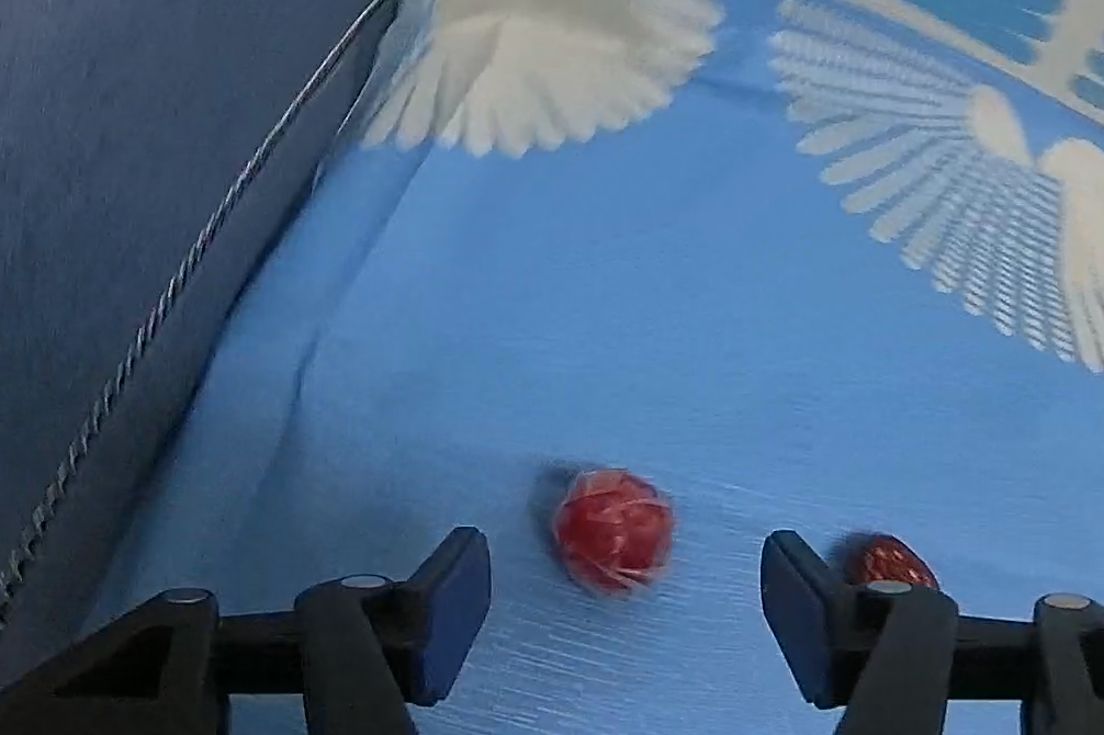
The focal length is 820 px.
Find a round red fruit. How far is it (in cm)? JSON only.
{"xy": [612, 527], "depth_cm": 20.5}
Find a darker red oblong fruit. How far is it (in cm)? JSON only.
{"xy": [886, 558], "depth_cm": 22.5}
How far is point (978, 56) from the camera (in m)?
0.35
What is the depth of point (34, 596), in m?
0.15
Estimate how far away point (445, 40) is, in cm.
33.8
